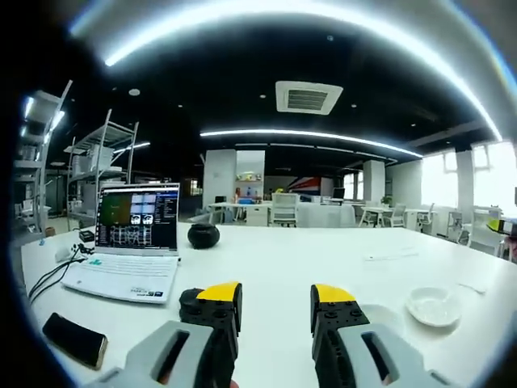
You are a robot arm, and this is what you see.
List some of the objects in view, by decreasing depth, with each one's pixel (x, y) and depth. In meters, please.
white office chair: [396, 219], 3.198 m
white office chair: [284, 205], 3.160 m
ceiling air conditioner: [296, 97], 2.164 m
black round pot: [201, 236], 0.618 m

